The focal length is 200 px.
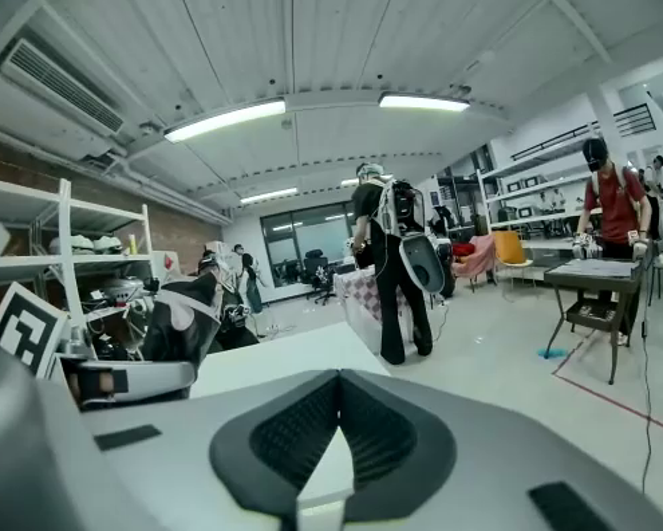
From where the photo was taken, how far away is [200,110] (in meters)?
1.73

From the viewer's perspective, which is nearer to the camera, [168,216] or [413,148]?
[168,216]

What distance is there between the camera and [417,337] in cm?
155.0

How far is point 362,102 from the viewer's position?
195.8cm

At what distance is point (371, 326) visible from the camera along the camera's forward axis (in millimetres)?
1806

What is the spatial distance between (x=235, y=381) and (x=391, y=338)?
1351 millimetres

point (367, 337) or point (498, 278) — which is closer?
point (367, 337)

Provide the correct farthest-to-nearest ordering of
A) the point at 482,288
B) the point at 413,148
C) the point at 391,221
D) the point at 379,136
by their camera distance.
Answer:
the point at 413,148, the point at 379,136, the point at 482,288, the point at 391,221

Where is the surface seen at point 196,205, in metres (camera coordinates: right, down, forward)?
(-2.620, -1.163, 3.490)

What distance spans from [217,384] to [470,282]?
3.67m

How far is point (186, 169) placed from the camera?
9.152 ft

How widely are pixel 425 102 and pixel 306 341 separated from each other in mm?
2637

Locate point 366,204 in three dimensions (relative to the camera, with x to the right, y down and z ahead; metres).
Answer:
(0.254, -0.452, 1.452)

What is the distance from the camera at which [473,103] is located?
217.0 cm

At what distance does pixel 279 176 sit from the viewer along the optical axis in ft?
12.68

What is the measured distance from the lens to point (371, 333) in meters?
1.84

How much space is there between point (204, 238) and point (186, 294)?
5.03m

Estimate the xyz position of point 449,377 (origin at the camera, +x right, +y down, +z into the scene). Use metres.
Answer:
(0.862, 0.824, 1.229)

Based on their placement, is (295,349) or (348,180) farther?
(348,180)

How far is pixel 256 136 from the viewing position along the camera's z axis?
256.3cm

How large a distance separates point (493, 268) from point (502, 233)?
0.91 meters

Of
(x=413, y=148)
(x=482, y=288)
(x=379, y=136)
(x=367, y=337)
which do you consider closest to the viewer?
(x=367, y=337)

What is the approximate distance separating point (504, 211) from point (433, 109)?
1.95 metres
